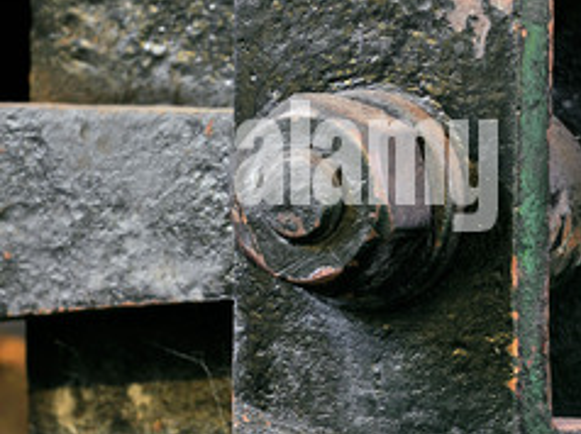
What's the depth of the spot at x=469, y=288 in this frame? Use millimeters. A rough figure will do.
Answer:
Approximately 534 mm.
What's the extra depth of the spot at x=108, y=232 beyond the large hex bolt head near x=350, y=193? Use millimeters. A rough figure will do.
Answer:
Approximately 91 mm.
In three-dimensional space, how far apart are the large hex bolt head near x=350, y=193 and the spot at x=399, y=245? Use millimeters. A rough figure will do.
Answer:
Approximately 17 mm.
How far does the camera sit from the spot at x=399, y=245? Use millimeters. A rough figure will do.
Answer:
Approximately 523 mm.
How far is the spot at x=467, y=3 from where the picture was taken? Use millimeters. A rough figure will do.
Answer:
Approximately 528 mm.
